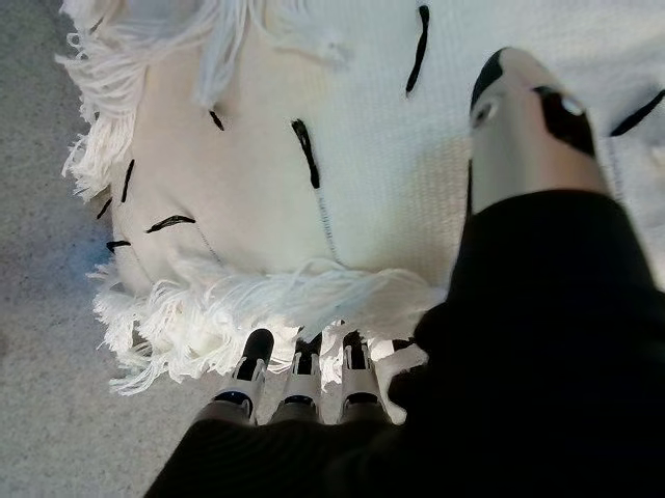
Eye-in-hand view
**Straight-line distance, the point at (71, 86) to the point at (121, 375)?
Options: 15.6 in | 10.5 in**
10.5 in

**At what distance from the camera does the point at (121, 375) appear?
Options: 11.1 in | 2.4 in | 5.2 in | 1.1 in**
11.1 in

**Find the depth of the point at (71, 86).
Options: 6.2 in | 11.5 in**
11.5 in

